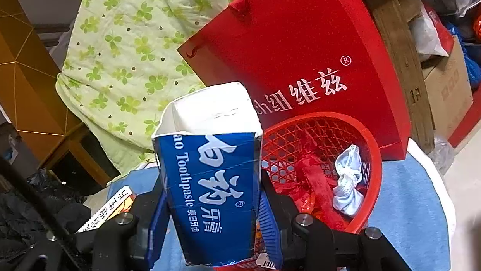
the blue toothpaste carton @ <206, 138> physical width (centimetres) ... 3.8
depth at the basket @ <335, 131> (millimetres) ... 293
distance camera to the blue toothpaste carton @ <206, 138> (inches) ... 3.2
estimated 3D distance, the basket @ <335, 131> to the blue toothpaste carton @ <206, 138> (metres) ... 0.274
